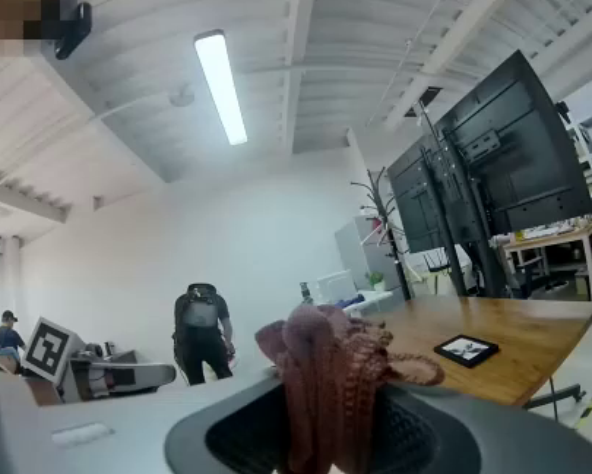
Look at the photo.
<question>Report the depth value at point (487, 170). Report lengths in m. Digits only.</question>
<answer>0.77</answer>
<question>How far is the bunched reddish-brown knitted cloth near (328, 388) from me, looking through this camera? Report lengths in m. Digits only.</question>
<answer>0.08</answer>
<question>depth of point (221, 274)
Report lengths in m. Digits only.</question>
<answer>2.58</answer>
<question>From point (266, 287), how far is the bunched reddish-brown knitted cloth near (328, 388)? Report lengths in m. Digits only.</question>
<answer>2.56</answer>
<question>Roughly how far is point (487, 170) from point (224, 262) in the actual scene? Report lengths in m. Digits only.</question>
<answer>2.58</answer>
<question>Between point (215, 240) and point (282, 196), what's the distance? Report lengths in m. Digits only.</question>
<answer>0.99</answer>
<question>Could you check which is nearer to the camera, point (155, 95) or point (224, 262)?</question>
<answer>point (155, 95)</answer>
